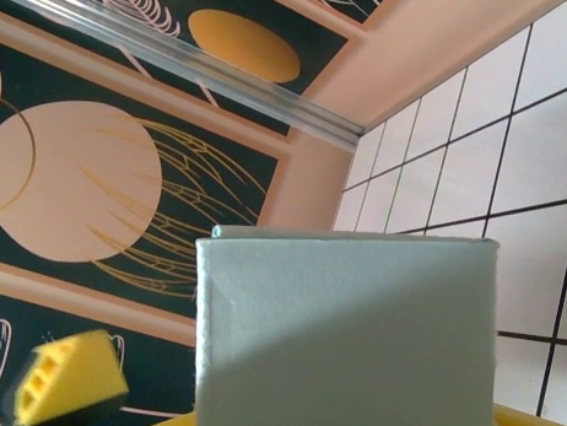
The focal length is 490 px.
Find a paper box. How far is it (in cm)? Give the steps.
Position in the image: (346, 345)
Opposite edges: (197, 383), (491, 386)
Size in pixels = √((491 − 197)² + (386 − 383)²) = 294 px
Actual size ≈ 4.0 cm
Depth = focal length × actual size ÷ size in pixels = 490 × 4.0 ÷ 294 = 6.7 cm
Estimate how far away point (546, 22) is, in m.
0.439
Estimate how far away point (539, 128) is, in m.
0.399
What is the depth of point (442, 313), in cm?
6.5
